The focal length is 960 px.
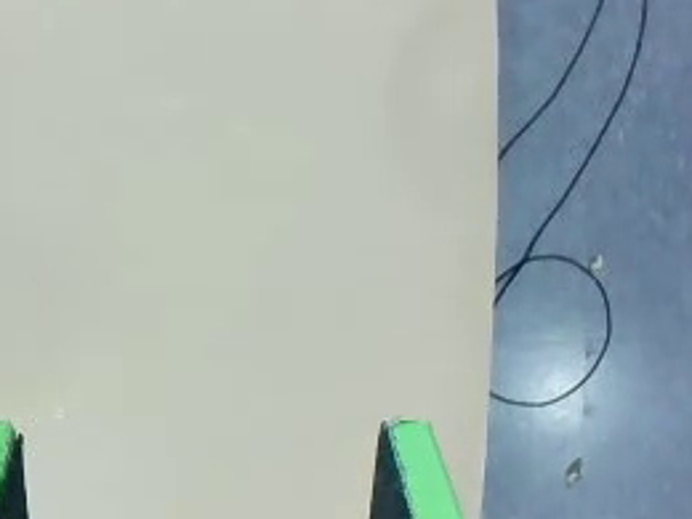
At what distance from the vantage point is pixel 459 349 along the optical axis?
60.3 cm

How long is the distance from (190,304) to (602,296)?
3.510 feet

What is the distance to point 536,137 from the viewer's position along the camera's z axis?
4.926ft

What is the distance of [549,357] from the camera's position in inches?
60.17

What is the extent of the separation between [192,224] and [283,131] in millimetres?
80

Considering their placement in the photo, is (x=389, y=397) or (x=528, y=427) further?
(x=528, y=427)

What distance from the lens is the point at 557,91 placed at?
59.02 inches

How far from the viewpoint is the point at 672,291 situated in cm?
153.4

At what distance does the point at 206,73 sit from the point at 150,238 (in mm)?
108

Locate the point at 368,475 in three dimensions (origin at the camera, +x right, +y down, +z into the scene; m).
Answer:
(0.017, 0.135, 0.599)

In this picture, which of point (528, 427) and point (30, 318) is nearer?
point (30, 318)

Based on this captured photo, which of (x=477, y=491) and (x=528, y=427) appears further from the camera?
(x=528, y=427)

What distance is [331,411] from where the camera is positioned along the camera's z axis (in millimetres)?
600

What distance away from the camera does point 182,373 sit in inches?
23.28

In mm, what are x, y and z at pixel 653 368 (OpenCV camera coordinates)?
(512, 179, 1542)

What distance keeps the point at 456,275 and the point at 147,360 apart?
19.9 cm

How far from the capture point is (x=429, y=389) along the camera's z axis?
0.603m

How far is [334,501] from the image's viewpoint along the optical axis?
603mm

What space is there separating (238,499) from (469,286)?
0.648 feet

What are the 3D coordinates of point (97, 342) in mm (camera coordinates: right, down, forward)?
(-154, 52, 586)

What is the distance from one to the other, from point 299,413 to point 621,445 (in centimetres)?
109.0
